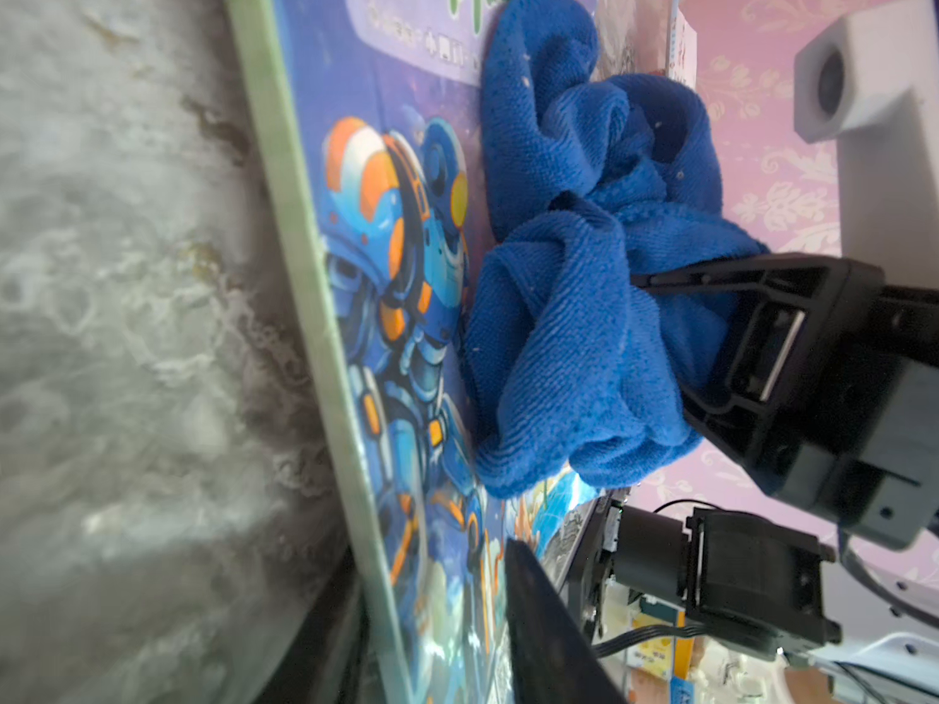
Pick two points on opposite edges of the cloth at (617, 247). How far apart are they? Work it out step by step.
Real size ~ 14.6 cm
Opposite edges: (601, 487), (630, 75)
Apparent size = sqrt((630 - 601)**2 + (487 - 75)**2) = 413 px
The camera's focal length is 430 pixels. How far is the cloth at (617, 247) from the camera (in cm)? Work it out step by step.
Distance = focal length * real size / apparent size = 430 * 14.6 / 413 = 15.2 cm
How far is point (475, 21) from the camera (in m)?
0.121
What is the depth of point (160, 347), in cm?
6.3
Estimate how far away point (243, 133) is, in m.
0.071
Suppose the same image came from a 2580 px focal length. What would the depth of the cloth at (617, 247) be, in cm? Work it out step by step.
Distance = focal length * real size / apparent size = 2580 * 14.6 / 413 = 91.2 cm
